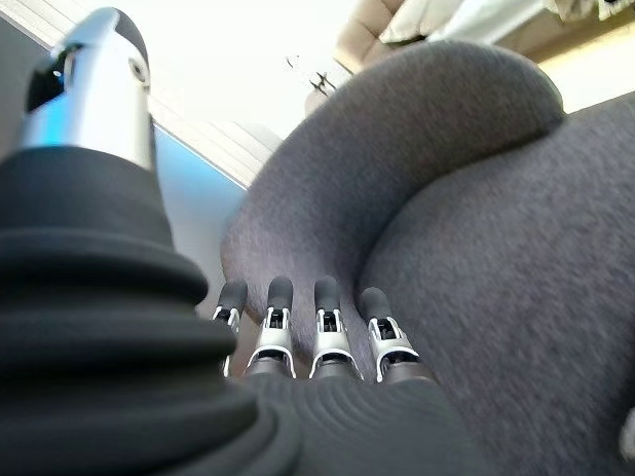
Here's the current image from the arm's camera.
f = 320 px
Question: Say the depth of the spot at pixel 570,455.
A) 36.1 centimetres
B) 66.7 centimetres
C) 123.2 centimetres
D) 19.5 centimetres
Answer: A

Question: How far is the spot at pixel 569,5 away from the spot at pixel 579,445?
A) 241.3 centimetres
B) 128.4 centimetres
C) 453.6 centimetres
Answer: B

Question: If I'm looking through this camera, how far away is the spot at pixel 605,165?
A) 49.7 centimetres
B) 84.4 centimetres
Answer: A

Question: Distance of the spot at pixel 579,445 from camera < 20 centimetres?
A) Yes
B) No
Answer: B

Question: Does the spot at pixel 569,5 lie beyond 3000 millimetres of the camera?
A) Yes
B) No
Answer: B

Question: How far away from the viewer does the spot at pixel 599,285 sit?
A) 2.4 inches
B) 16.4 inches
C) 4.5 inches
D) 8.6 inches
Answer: B

